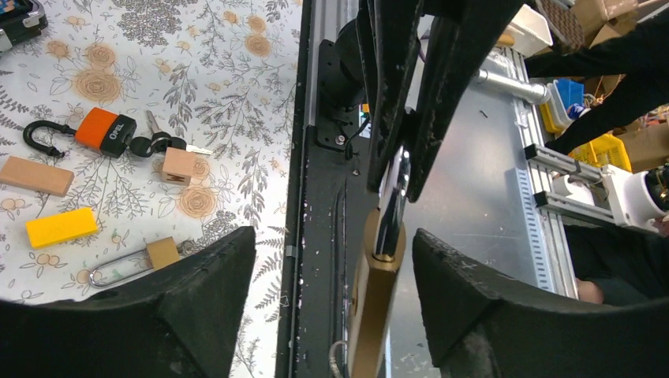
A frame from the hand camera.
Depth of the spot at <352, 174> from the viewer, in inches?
19.7
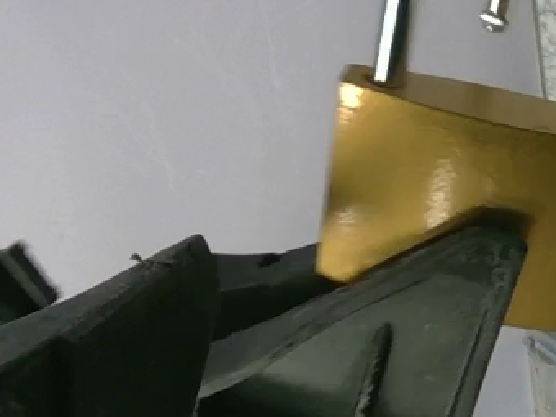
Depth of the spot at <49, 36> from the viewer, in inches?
23.4
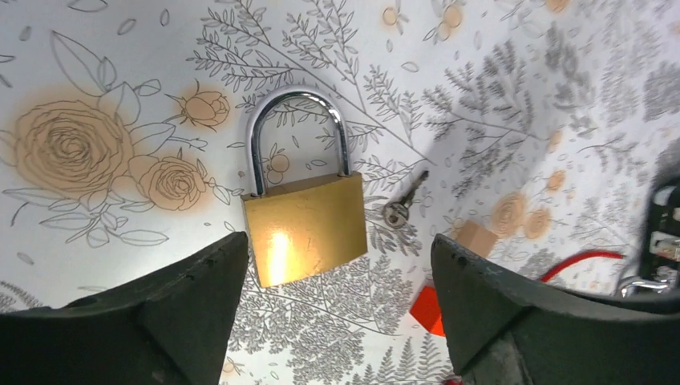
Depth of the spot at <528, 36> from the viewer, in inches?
8.9
